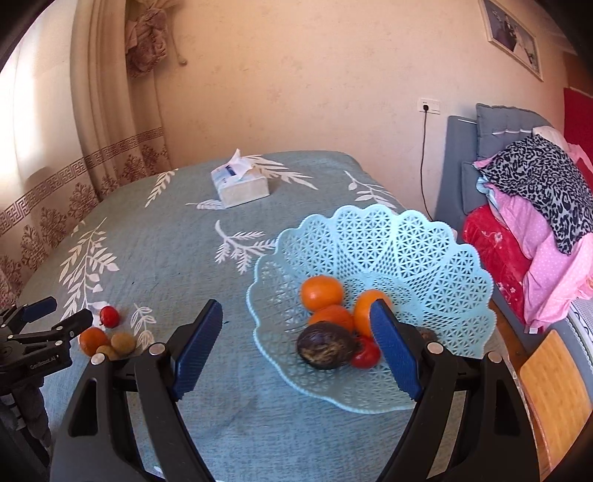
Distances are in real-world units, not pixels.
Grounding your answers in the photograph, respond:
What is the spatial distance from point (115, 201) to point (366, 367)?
71.1cm

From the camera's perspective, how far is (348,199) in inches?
15.56

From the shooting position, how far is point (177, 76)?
835 mm

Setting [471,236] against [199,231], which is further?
[471,236]

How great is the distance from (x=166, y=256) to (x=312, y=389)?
29.0 cm

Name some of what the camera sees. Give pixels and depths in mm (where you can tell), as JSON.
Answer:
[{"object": "red tomato", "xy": [365, 354], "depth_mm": 152}, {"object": "light-blue lattice basket", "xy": [407, 252], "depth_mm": 236}, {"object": "dark passion fruit", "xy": [325, 345], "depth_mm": 142}, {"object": "wooden board", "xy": [555, 389]}]

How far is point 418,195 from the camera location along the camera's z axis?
1360mm

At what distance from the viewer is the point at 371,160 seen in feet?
3.970

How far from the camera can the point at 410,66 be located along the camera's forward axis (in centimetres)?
88.5

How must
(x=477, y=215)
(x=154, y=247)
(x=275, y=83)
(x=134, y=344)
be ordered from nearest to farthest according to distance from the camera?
(x=134, y=344) → (x=154, y=247) → (x=275, y=83) → (x=477, y=215)

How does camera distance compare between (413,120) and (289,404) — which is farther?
(413,120)

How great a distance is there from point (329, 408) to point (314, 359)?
48 millimetres

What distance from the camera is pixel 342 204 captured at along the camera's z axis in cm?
38.1

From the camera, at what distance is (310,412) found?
0.453 feet

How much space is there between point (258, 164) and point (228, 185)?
194 millimetres

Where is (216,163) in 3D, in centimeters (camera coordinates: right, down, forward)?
(-20.9, -21.8, 57.0)

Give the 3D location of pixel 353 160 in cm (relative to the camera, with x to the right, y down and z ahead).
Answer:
(15.8, -21.8, 55.7)

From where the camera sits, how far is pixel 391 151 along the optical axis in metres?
1.185
